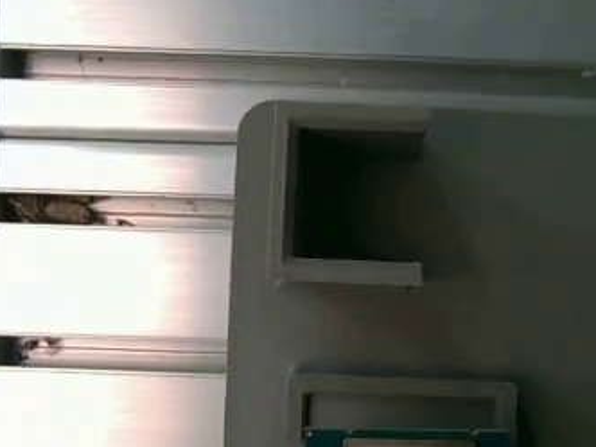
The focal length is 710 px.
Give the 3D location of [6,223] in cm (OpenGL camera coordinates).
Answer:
(-8.0, 0.0, -20.5)

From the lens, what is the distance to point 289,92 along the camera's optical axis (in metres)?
0.20

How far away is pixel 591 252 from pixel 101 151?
5.40 inches

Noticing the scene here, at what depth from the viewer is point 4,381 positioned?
0.663ft

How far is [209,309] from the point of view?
0.20m

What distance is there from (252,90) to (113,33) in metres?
0.04

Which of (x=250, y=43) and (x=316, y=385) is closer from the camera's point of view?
(x=316, y=385)

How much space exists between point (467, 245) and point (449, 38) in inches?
2.28

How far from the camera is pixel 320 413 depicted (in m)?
0.18

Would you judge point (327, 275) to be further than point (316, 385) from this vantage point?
No

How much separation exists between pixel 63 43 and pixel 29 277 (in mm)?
65

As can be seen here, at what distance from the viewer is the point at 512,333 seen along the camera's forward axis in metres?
0.18

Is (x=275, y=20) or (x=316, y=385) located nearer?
(x=316, y=385)

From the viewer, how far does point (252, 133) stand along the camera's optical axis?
0.19 m

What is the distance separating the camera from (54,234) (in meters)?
0.20

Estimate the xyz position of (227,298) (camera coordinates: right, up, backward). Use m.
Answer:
(-0.019, -0.021, -0.197)

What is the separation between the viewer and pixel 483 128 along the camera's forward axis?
7.43 inches

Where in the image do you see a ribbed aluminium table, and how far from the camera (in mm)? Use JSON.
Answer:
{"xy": [115, 289], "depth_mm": 201}
